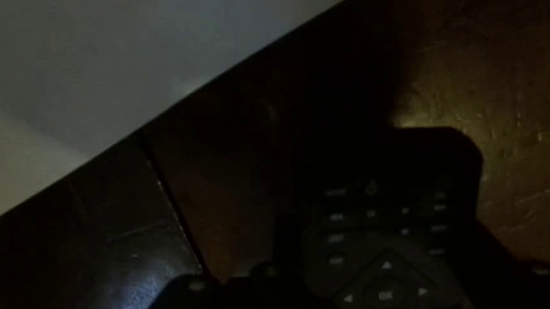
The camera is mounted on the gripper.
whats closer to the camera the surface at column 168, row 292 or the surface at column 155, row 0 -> The nearer one is the surface at column 168, row 292.
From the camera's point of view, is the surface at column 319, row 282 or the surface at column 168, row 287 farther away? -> My answer is the surface at column 319, row 282.
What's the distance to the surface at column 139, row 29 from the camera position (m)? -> 0.150 m or so.
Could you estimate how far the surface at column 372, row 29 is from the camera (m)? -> Roughly 0.157 m from the viewpoint.
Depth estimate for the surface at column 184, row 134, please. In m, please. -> Its depth is about 0.168 m.
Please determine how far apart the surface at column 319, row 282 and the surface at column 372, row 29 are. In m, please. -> They're about 0.087 m apart.
